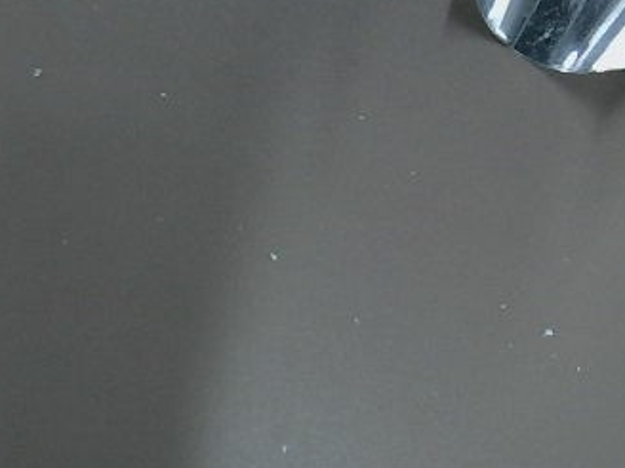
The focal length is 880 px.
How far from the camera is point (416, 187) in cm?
31.4

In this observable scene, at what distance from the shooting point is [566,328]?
316 mm

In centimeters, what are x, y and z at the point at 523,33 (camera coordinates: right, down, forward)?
(7.3, -7.0, 30.2)

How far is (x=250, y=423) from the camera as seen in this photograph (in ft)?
1.053

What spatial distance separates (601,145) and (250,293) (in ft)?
0.450

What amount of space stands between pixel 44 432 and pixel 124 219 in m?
0.082

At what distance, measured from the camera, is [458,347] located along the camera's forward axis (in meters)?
0.318

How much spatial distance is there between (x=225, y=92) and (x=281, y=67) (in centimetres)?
2.1

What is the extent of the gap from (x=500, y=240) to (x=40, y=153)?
0.165 m

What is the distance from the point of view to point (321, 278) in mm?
317

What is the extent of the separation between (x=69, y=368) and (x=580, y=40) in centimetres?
21.3

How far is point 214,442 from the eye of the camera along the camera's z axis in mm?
322

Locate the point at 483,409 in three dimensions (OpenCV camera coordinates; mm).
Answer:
(62, 65, 319)

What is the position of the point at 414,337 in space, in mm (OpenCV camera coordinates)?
(37, 38, 318)

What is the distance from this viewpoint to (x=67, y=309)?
0.319 metres

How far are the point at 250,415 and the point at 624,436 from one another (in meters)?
0.138

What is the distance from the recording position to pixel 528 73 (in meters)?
0.310

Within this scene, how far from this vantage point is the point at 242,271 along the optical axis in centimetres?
31.7
